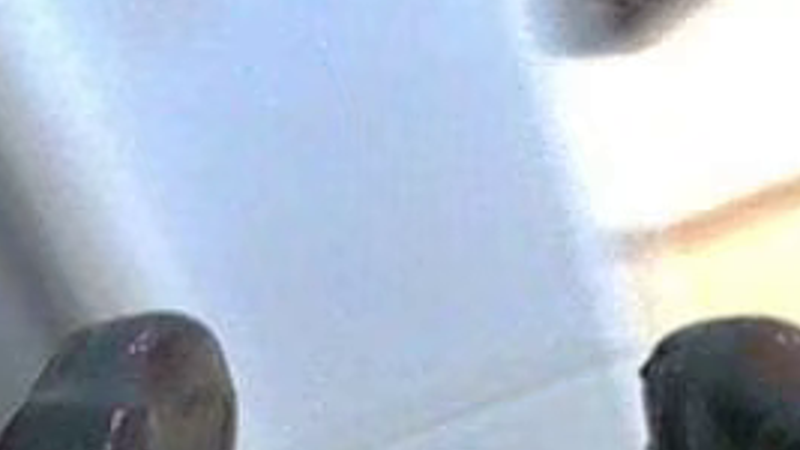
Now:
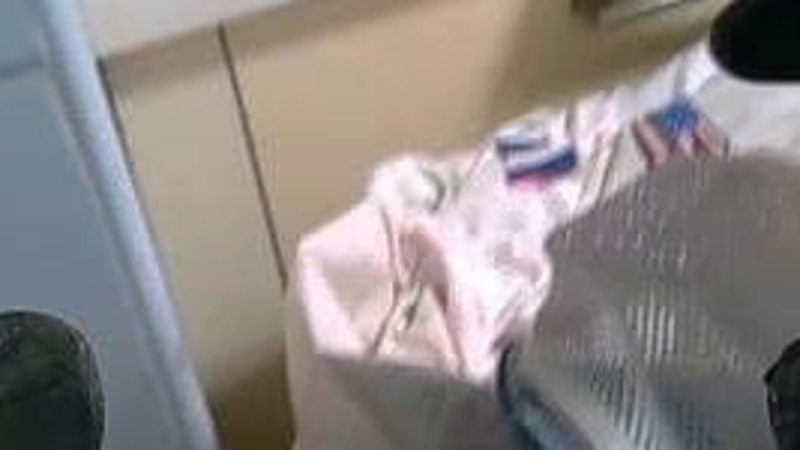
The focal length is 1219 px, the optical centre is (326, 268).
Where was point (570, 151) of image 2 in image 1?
out of view
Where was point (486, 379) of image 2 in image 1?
out of view
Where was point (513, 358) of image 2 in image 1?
out of view
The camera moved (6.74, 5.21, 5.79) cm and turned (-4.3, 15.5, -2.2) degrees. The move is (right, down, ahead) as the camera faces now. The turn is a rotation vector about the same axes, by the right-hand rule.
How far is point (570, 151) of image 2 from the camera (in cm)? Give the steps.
Same point in image 1: out of view, so can't triangulate
Estimated depth ≈ 55.5 cm
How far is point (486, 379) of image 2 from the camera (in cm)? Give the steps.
Same point in image 1: out of view, so can't triangulate
Estimated depth ≈ 33.0 cm
